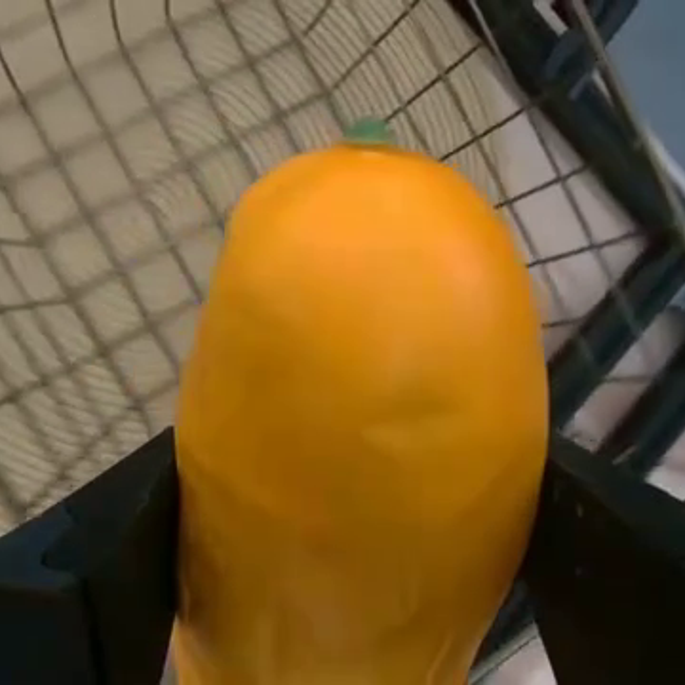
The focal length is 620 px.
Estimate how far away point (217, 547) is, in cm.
8.5
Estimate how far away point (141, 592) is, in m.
0.080
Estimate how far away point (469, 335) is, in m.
0.077
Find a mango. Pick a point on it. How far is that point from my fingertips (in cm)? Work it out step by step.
Where the fingertips would meet: pixel (338, 450), depth ≈ 10.9 cm
Mango: pixel (364, 411), depth ≈ 7.5 cm
Ahead = object depth - fingertip depth = 7.5 - 10.9 = -3.4 cm
Right of the fingertips ≈ 0.0 cm
Down from the fingertips ≈ -1.0 cm
Straight-line distance = √(ahead² + right² + down²) = √((-3.4)² + 0.0² + (-1.0)²) = 3.5 cm
